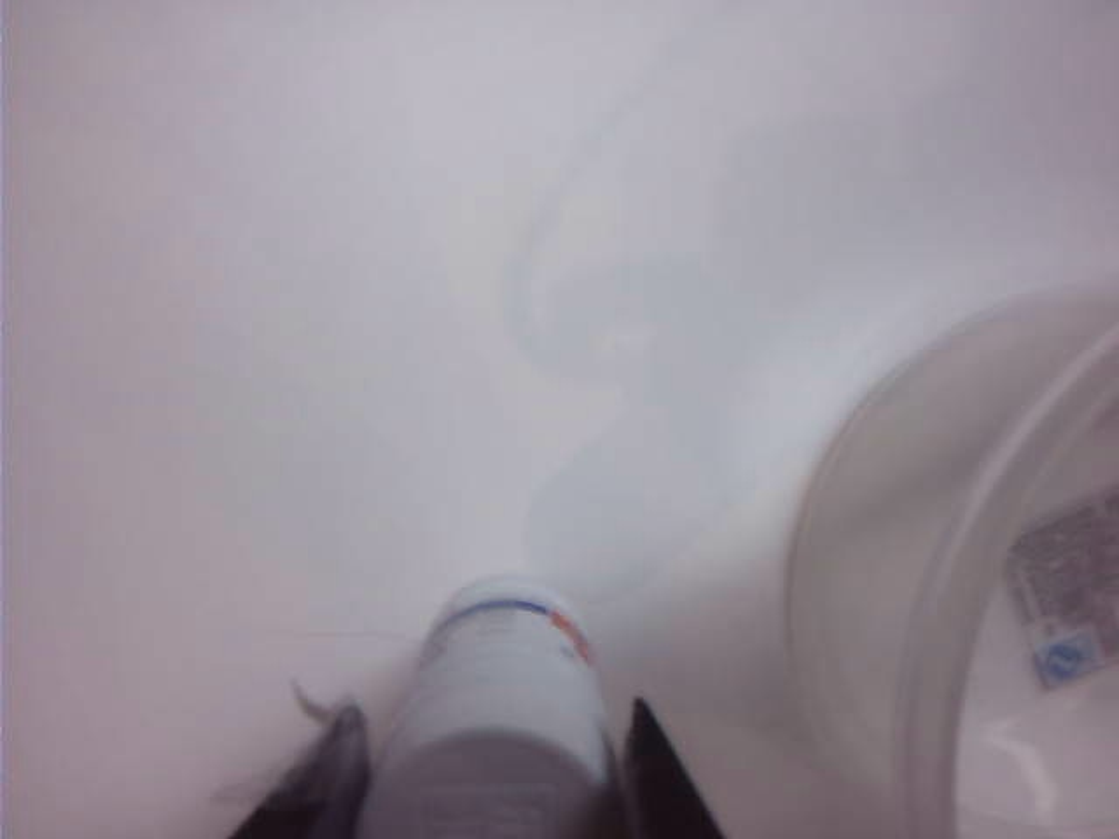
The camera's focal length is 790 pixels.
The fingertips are 3 inches off the table.
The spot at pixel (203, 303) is 0 inches above the table.
